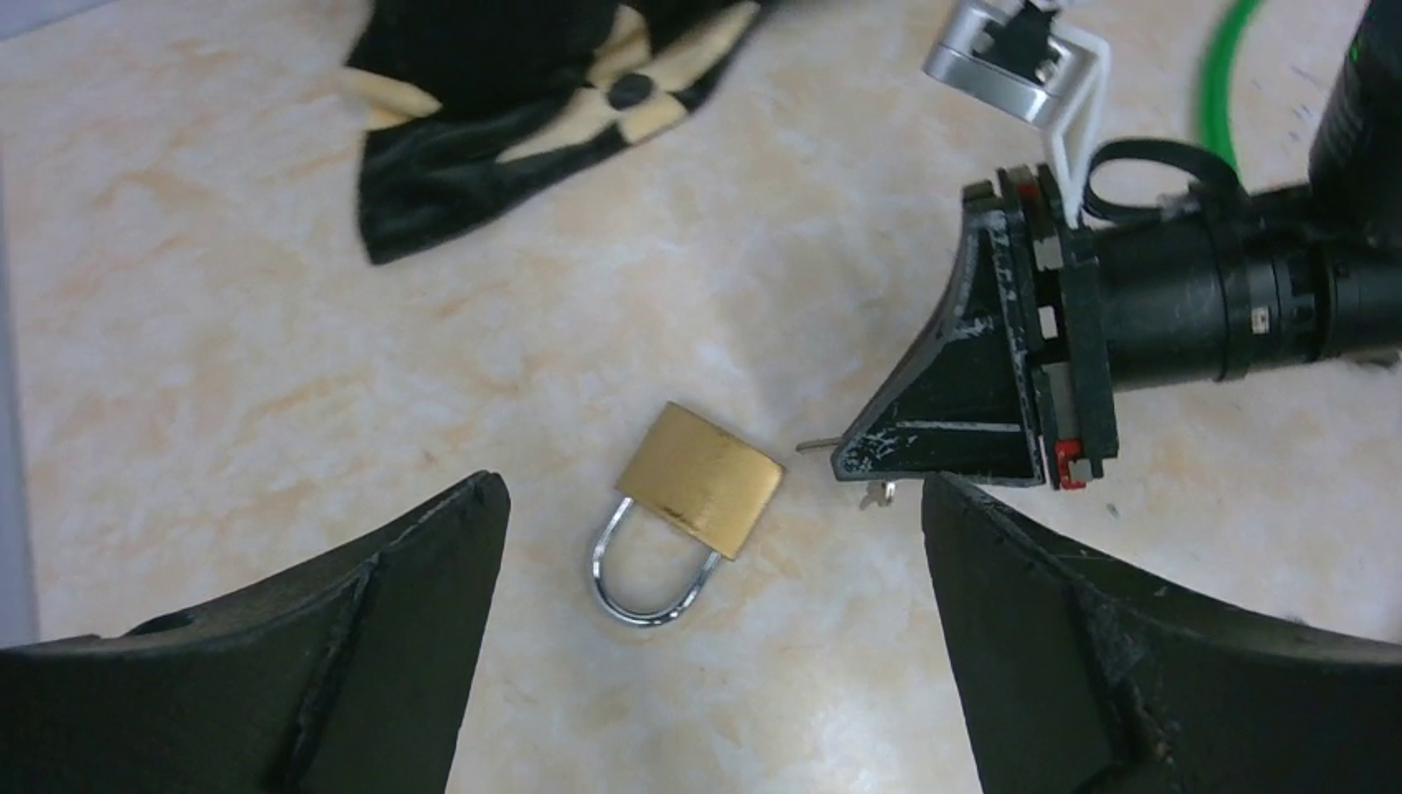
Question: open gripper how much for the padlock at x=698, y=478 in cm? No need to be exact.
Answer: Around 6cm across.

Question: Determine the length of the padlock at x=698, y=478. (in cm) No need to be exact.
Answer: Somewhere around 10cm.

